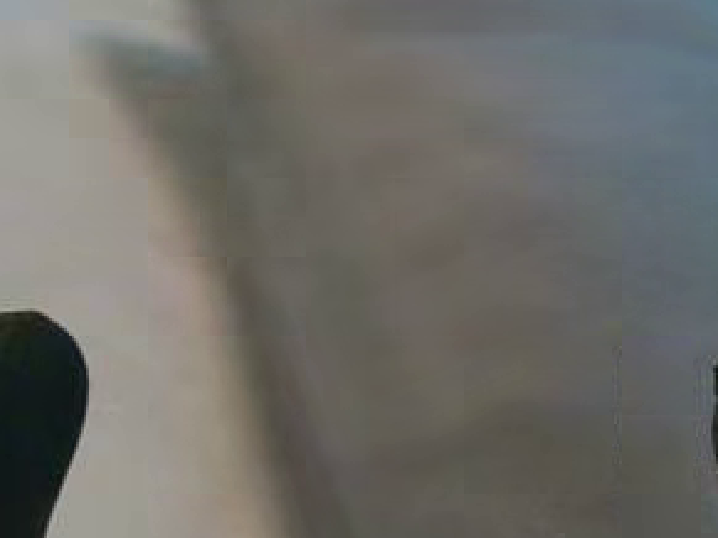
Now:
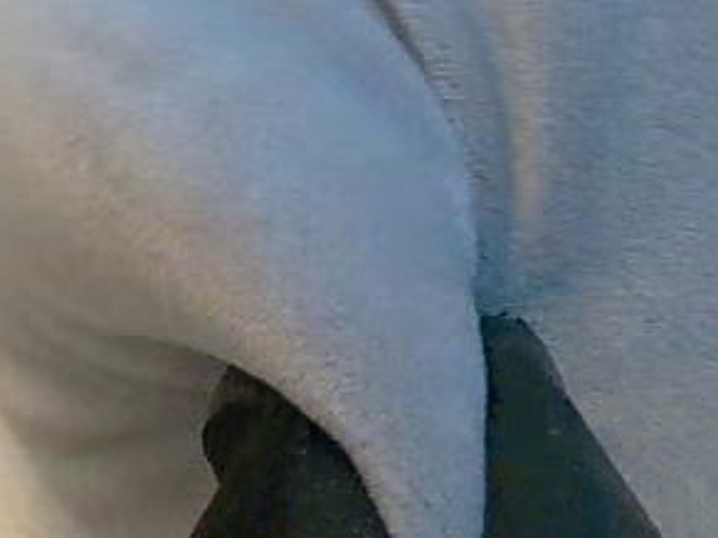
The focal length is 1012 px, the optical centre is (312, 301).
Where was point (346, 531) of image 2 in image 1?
on the gripper
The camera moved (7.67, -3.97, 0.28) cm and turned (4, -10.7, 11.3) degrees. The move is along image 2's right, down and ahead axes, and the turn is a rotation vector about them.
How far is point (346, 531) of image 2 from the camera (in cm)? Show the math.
Same point in image 1: it moves with the camera, so can't triangulate
Estimated depth ~ 6.1 cm
